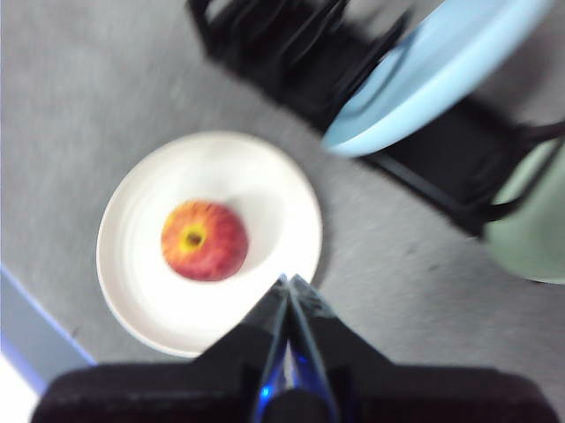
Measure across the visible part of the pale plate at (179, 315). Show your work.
Actual span ≈ 20.4 cm
Opposite edges: (105, 299), (300, 170)
Span in pixels = √((300 − 105)² + (299 − 170)²) = 234 px
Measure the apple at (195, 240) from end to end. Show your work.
Actual span ≈ 6.9 cm
Opposite edges: (161, 240), (247, 240)
Span in pixels = 247 − 161 = 86 px
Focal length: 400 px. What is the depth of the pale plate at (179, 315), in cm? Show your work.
Distance = focal length × actual span / span in pixels = 400 × 20.4 / 234 = 34.9 cm
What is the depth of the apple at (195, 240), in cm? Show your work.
Distance = focal length × actual span / span in pixels = 400 × 6.9 / 86 = 32.1 cm
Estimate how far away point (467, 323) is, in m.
0.34
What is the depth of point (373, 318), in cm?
34.9
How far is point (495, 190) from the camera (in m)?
0.35
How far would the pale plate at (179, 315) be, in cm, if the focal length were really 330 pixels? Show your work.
Distance = focal length × actual span / span in pixels = 330 × 20.4 / 234 = 28.8 cm
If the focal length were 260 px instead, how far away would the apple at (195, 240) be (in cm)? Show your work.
Distance = focal length × actual span / span in pixels = 260 × 6.9 / 86 = 20.9 cm
